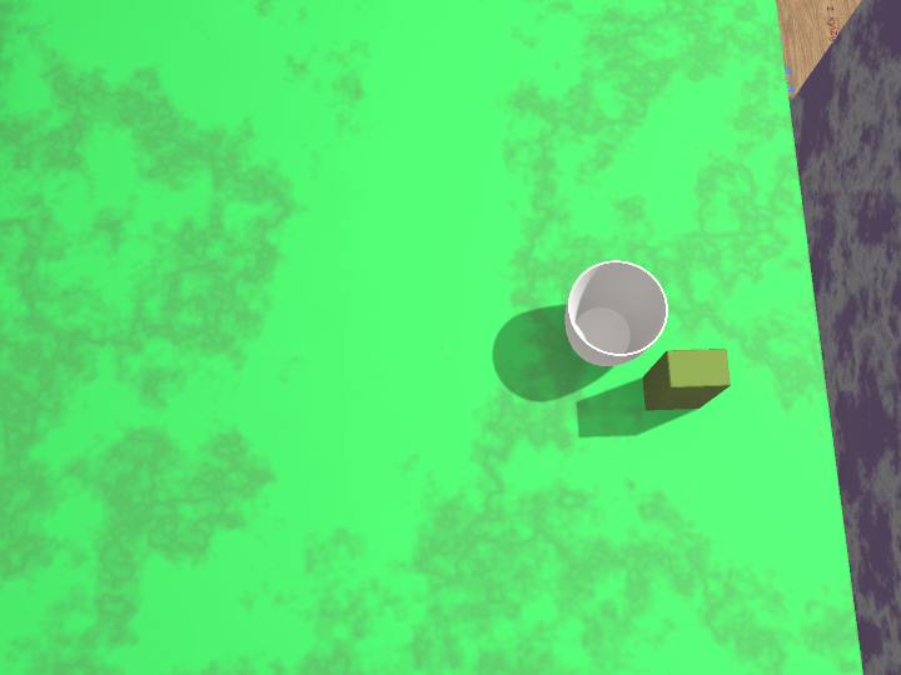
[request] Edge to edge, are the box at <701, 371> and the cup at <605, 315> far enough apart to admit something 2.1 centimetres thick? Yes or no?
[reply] No
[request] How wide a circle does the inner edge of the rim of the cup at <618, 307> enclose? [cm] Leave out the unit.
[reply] 7.0
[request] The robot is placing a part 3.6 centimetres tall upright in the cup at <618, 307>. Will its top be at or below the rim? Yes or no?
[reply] Yes
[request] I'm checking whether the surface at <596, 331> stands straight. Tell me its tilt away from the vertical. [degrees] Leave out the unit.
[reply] 90
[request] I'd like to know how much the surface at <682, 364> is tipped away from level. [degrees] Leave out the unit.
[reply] 0
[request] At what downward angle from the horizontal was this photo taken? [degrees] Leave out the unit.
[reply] 75
